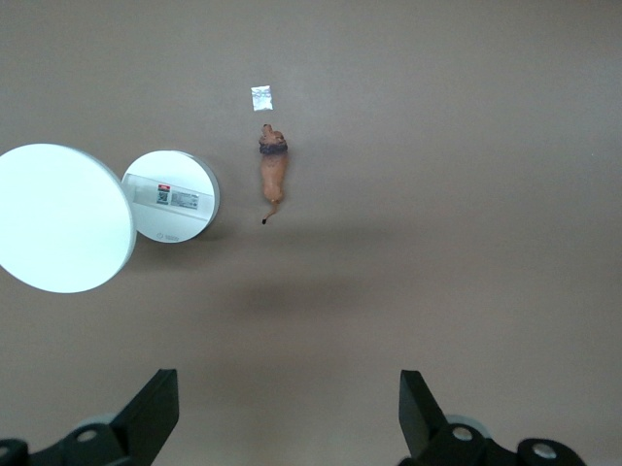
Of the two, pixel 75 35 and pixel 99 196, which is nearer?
pixel 99 196

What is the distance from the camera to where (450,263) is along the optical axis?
0.550 m

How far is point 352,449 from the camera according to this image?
0.605 metres

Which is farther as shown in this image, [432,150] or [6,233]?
[432,150]

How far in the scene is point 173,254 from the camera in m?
0.522

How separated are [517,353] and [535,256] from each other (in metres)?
0.158

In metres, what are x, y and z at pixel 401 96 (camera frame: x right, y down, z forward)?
(0.116, -0.186, 0.497)

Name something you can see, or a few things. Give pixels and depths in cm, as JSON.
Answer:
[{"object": "lion statue", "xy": [273, 175], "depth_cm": 46.1}]

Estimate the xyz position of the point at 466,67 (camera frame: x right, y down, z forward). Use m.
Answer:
(0.201, -0.225, 0.494)

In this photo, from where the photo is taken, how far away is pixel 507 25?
486mm

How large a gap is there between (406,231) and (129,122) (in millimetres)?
398

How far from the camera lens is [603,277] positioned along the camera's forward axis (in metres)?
0.570

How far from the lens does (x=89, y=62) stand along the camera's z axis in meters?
0.464

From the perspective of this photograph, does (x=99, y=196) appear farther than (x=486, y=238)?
No

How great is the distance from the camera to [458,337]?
576 millimetres

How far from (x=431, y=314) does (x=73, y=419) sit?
564 mm

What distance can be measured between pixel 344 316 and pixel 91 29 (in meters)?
0.499

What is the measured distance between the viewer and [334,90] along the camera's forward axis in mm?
490
